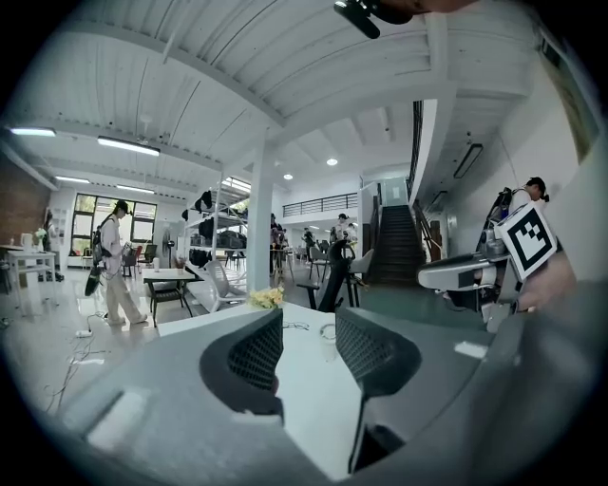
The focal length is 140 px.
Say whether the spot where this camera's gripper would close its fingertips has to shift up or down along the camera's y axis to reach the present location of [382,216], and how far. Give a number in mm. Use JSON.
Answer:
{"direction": "up", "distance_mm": 969}

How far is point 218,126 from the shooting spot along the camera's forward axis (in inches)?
66.83

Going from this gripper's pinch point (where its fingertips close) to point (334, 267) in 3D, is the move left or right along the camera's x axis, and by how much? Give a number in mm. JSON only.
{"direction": "right", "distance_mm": 162}

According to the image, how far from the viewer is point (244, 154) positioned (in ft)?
7.125

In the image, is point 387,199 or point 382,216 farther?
point 387,199

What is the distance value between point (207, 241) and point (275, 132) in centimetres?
187.8

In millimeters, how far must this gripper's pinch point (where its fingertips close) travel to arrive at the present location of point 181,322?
656

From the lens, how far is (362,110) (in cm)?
125.6

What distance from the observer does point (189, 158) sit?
218.4cm

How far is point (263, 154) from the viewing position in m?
1.856

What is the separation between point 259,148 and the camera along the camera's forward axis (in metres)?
1.906

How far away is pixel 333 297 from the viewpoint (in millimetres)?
865

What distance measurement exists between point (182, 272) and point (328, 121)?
2.787m

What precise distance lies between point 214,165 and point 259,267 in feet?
8.345

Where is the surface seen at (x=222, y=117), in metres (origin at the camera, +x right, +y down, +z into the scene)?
(-1.202, -1.784, 1.529)

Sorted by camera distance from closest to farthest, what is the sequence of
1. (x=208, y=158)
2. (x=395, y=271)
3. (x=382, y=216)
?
(x=208, y=158)
(x=395, y=271)
(x=382, y=216)

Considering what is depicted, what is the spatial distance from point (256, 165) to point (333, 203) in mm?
4855

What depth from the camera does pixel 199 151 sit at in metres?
2.206

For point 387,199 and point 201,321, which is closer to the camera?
point 201,321

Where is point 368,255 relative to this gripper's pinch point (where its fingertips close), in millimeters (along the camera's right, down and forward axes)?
(663, 120, 1352)

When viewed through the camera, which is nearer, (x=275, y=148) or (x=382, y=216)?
(x=275, y=148)

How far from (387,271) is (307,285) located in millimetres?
2567

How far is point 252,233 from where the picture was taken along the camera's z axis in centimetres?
182.1

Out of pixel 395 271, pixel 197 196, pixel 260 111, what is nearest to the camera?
pixel 260 111

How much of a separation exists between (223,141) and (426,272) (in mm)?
3093

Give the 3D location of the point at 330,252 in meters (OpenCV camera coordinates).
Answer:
(0.157, 0.085, 0.905)

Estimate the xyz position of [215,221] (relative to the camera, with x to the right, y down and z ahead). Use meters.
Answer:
(-1.096, -0.219, 1.568)
